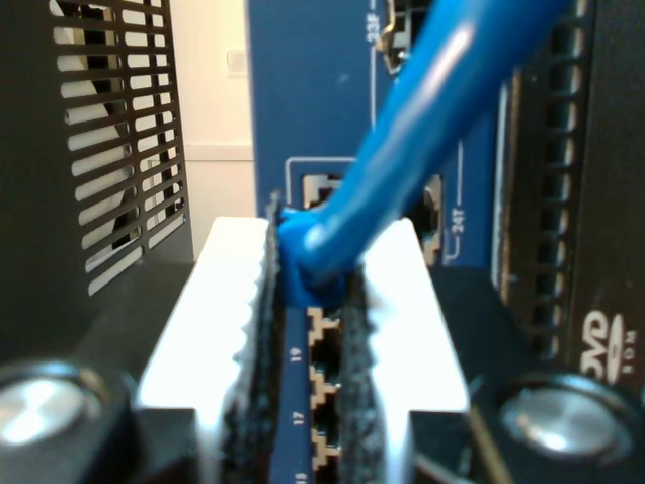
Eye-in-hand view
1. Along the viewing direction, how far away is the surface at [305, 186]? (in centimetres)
11.7 cm.
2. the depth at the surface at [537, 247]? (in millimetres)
103 mm.
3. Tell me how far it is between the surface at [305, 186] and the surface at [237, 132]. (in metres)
3.049 m.
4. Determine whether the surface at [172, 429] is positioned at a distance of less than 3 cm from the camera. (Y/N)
N.
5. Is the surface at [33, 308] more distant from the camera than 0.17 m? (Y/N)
Y.
